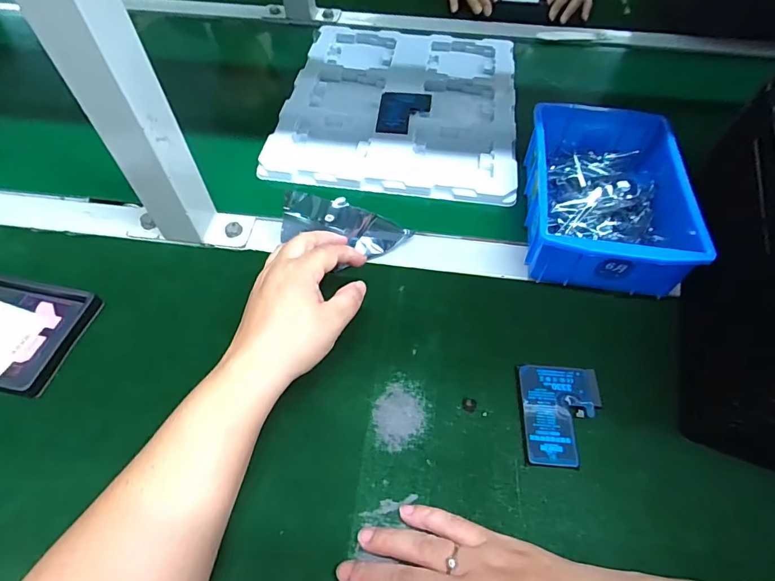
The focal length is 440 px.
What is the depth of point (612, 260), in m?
0.388
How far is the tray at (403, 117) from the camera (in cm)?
55.0
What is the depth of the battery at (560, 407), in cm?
32.9
